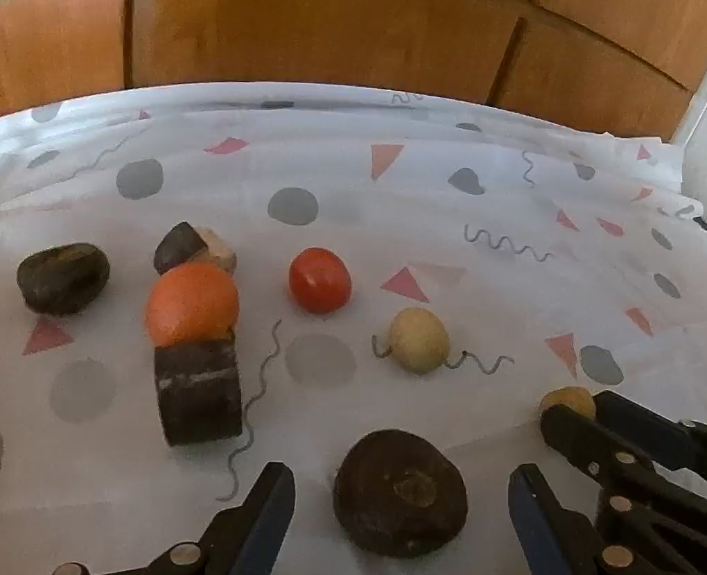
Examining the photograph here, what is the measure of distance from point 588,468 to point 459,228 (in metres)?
0.179

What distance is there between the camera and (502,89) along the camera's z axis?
440 mm

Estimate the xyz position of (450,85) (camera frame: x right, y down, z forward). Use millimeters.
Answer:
(99, -226, 425)

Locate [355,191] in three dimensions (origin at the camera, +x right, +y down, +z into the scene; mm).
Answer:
(1, -64, 279)

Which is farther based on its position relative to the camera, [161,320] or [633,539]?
[161,320]

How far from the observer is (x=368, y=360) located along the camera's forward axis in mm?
184

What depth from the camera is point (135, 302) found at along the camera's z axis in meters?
0.181

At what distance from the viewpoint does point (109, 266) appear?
0.581 ft

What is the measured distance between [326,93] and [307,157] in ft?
0.489

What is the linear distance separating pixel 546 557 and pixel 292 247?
0.194 metres

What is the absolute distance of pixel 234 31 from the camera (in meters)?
0.331

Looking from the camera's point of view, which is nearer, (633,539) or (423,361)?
(633,539)

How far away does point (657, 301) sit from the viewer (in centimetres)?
26.8

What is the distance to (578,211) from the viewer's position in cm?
34.0

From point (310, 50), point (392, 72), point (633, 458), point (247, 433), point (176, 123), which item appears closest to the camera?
point (633, 458)

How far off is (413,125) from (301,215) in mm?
184

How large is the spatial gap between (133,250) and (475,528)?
0.678 feet

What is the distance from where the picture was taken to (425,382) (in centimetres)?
17.9

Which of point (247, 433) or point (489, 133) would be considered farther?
point (489, 133)

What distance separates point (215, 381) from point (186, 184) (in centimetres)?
16.4

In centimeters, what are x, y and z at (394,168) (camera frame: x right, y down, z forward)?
(2.7, -8.5, 29.3)

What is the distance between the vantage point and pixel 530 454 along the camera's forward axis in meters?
0.157

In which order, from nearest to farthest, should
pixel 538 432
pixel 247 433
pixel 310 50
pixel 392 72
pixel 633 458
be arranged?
1. pixel 633 458
2. pixel 247 433
3. pixel 538 432
4. pixel 310 50
5. pixel 392 72
